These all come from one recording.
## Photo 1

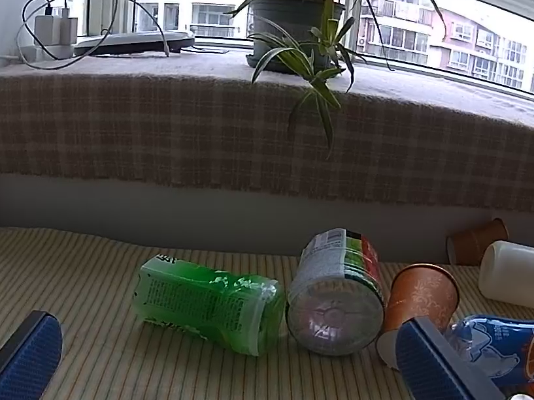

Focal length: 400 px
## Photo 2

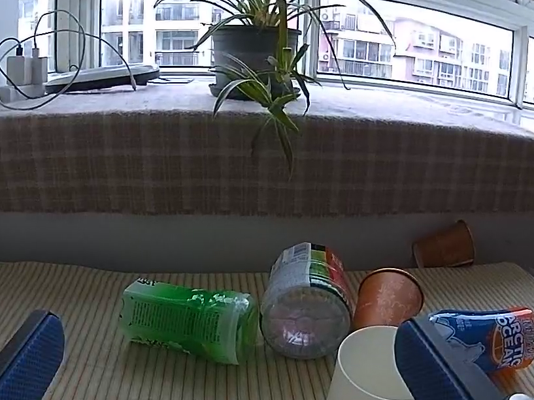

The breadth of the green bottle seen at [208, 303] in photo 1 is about 55 millimeters.
